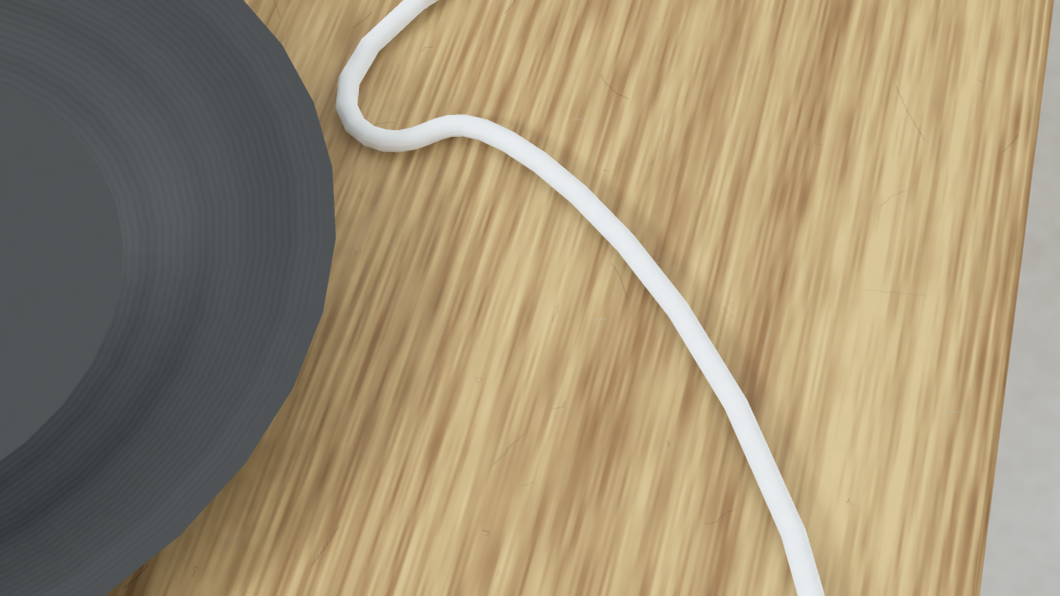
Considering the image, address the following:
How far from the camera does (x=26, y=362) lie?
0.48 meters

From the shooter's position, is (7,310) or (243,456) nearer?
(243,456)

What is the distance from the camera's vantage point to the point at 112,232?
1.643 ft

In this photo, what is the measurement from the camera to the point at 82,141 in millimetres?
518

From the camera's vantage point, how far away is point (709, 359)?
47.9 centimetres

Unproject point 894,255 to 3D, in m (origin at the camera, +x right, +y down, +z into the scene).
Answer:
(0.092, -0.011, 0.505)

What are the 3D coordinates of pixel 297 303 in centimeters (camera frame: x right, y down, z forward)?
(-5.4, 0.1, 46.9)

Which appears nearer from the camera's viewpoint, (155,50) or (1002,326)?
(1002,326)

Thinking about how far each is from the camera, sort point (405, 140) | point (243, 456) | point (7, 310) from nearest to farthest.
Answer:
point (243, 456)
point (7, 310)
point (405, 140)

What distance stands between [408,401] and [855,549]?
4.33 inches

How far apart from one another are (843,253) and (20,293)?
204 mm

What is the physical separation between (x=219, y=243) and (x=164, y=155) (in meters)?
0.04

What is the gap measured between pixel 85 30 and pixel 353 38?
7.1 cm

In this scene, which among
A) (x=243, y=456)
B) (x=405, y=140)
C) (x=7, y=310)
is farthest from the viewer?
(x=405, y=140)

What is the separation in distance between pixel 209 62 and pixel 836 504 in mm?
196

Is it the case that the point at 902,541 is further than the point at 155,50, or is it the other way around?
the point at 155,50

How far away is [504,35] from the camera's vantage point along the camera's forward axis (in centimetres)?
54.8

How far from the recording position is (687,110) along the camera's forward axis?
533mm

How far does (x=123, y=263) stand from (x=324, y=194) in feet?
0.17

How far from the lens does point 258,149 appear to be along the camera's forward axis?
50.1 cm

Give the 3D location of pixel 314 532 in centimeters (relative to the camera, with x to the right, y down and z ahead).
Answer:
(-4.9, 5.3, 45.6)

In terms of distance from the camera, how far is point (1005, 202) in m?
0.52

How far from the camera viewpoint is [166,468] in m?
0.45
